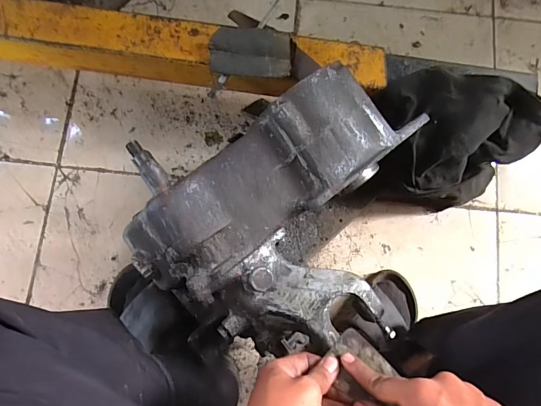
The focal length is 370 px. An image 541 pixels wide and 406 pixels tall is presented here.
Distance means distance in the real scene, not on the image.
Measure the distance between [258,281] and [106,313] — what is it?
235 millimetres

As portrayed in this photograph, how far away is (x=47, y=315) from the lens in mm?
366

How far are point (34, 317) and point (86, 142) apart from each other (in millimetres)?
404

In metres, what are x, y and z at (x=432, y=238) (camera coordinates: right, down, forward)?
(0.292, 0.063, 0.671)

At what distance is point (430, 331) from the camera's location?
1.466 feet

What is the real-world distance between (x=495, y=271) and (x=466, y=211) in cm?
11.7

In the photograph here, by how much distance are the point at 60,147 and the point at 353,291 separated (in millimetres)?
567

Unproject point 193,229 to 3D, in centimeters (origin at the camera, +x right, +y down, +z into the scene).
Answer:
(-8.8, 3.0, 42.4)

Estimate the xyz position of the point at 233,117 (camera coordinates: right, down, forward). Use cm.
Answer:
(-6.8, -15.8, 68.9)

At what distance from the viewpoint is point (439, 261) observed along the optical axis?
66.5cm

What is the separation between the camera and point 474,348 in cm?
39.4

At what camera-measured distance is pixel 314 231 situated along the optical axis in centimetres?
60.2

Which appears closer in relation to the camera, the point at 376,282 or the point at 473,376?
the point at 473,376

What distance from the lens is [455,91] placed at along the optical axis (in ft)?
1.68

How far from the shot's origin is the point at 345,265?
0.66 metres

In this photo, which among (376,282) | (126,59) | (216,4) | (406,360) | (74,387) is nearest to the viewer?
(74,387)

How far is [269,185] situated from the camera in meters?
0.44

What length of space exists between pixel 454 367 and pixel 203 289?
28.6 centimetres

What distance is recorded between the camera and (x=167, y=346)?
20.82 inches

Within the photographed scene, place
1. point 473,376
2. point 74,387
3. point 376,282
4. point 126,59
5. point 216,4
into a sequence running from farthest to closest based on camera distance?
point 216,4 > point 376,282 > point 126,59 > point 473,376 > point 74,387

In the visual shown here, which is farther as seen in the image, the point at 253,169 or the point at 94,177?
the point at 94,177

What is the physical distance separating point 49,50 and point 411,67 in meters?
0.53
